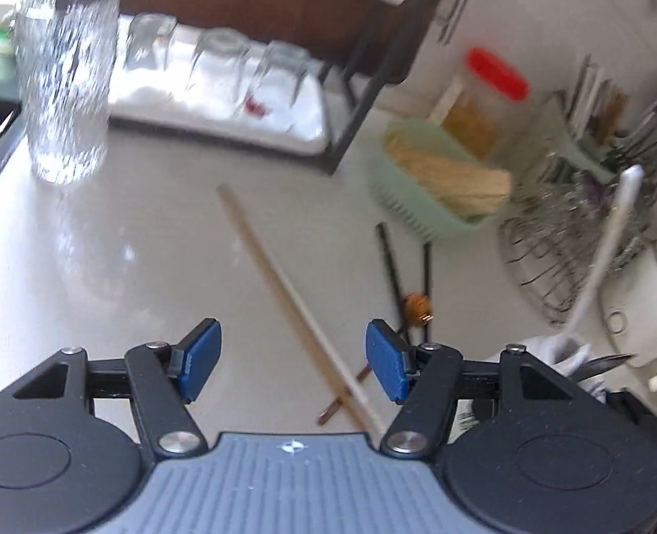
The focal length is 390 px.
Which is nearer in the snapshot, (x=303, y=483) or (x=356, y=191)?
(x=303, y=483)

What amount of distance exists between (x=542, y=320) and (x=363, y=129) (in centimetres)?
34.6

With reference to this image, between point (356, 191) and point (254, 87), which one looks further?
point (356, 191)

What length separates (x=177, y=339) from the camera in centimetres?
25.6

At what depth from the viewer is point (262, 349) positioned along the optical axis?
0.918 ft

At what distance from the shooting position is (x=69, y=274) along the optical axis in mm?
241

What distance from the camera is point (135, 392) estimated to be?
7.3 centimetres

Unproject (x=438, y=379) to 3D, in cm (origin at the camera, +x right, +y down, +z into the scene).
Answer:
(2.6, 2.7, 8.6)

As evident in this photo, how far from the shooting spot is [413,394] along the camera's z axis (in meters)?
0.080

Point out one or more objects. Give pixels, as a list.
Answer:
- textured glass mug [66, 84]

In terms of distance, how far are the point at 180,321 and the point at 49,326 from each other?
0.099 meters

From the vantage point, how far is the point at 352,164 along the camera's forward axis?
0.441 metres

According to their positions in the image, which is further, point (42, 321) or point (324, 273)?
point (324, 273)

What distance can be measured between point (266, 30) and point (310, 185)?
0.578 ft

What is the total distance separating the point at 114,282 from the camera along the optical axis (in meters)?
0.255

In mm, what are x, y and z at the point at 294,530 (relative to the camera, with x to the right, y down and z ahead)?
(-4, 36, 43)

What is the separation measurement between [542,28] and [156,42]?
1.675 feet

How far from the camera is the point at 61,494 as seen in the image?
0.130ft
